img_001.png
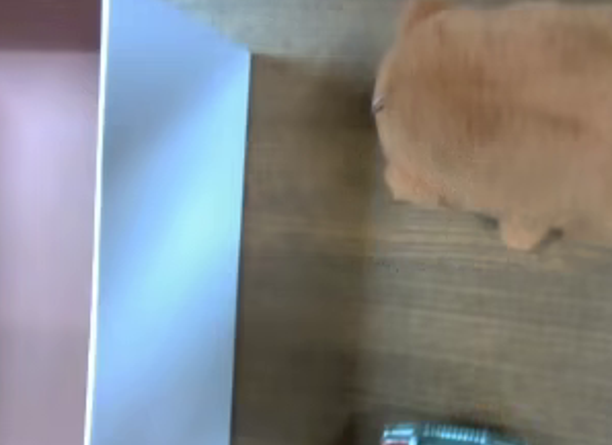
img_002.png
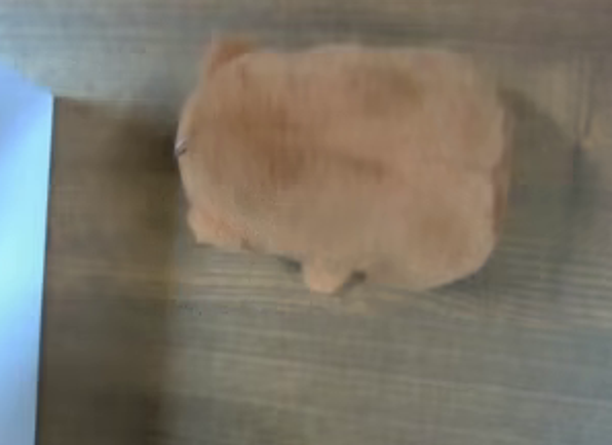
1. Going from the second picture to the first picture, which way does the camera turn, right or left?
left
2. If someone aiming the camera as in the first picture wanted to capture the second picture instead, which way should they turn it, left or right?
right
